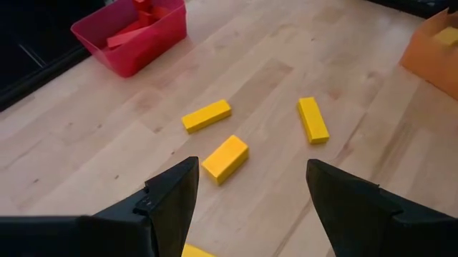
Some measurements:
Operator: If I'm looking through this camera, how far away is the orange bin @ [430, 58]?
(A) 0.555 m
(B) 0.235 m
(C) 0.361 m
(D) 0.853 m
Robot: C
Operator: Could you tell me how far to the left or right the small yellow block @ [308, 106] is from the fingers?
(A) left by 0.106 m
(B) right by 0.106 m
Robot: B
Operator: left or right of the gripper, the red bin @ [126, 59]?
(A) left
(B) right
Robot: A
Operator: how much left or right till im lined up with the orange bin @ [430, 58]
(A) right by 0.303 m
(B) left by 0.303 m
Robot: A
